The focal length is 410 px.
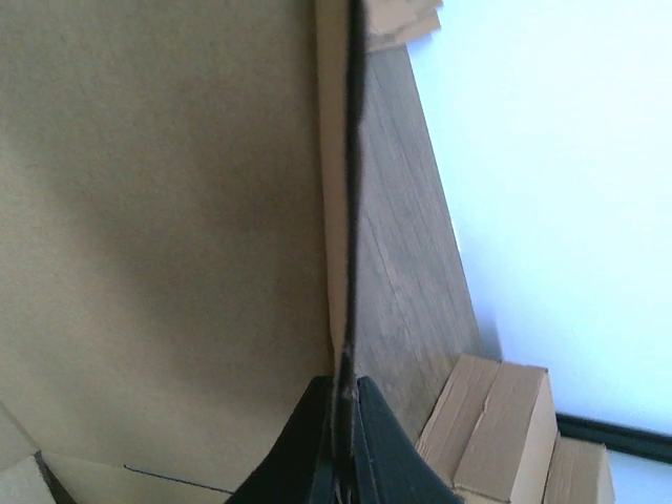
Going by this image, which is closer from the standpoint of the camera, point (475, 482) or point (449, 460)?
point (475, 482)

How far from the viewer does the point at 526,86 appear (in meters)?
0.44

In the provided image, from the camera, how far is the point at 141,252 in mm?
96

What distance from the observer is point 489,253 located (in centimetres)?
56.3

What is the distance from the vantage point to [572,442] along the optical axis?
494 millimetres

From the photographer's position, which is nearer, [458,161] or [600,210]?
[600,210]

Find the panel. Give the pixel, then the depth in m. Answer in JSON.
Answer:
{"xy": [159, 210], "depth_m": 0.090}

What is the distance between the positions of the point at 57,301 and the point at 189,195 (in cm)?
5.9

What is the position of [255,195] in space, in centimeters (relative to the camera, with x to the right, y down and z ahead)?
(-1.6, -1.1, 8.2)

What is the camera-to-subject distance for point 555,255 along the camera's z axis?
1.686 ft

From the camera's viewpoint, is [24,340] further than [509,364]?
No

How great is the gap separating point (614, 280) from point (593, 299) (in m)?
0.04

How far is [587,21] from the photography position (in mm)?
383

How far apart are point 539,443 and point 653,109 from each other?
36.0 centimetres

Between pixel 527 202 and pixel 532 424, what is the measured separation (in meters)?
0.26

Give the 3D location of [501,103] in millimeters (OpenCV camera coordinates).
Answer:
(189, -167, 459)

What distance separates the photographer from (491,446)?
0.41m

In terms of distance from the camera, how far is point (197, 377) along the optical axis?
0.11m
